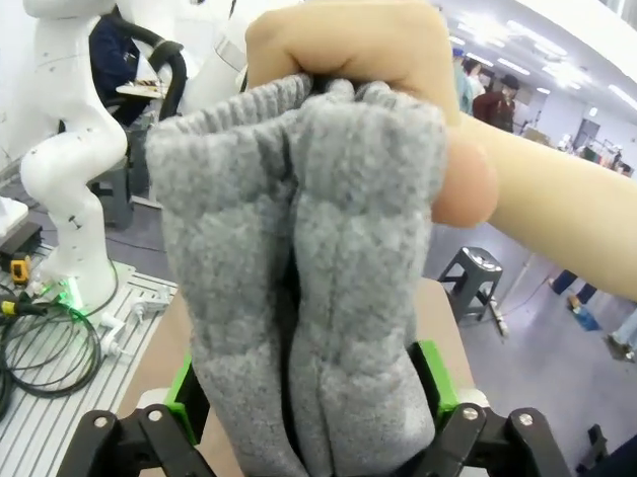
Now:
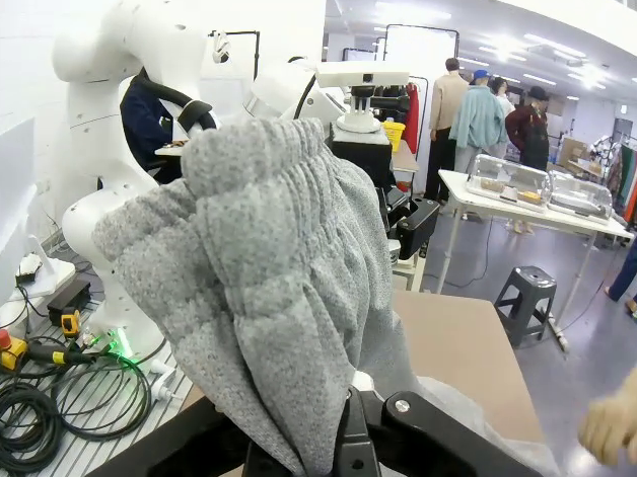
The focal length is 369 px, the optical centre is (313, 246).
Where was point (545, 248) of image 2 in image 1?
[495, 232]
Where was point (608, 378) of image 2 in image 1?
[543, 367]
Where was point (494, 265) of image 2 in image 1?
[441, 241]
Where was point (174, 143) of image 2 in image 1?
[138, 81]
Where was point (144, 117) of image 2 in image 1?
[110, 53]
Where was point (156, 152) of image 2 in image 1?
[117, 89]
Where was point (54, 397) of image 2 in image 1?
[3, 350]
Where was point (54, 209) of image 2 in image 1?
[9, 142]
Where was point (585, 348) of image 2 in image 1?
[524, 335]
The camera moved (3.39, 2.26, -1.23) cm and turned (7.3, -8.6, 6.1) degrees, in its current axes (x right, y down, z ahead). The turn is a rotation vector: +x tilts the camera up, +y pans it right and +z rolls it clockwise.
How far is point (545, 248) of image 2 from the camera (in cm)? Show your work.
Match in image 1: (495, 232)
Lens distortion: too large to triangulate
Depth by eye ≈ 336.4 cm
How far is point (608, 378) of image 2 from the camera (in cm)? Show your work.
Match in image 1: (543, 367)
Lens distortion: too large to triangulate
Depth by eye ≈ 165.0 cm
